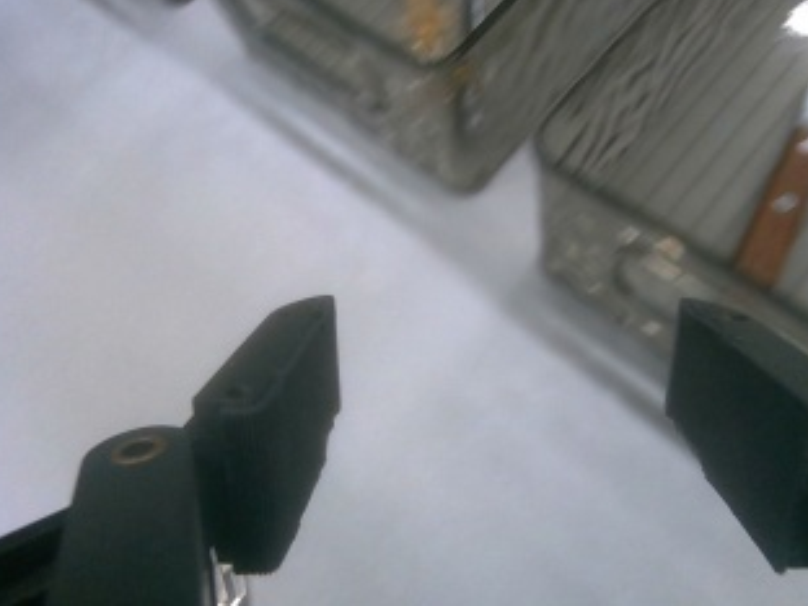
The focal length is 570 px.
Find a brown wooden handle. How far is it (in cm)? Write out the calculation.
Location: (762, 249)
Edge pixels: (764, 196), (804, 214)
Size in the image = sqrt((804 - 764)^2 + (214 - 196)^2) = 44 px
True size ≈ 1.4 cm
Depth = focal length * true size / size in the image = 570 * 1.4 / 44 = 18.1 cm
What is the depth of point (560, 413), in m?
0.197
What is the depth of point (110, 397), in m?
0.224
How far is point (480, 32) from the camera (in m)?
0.164
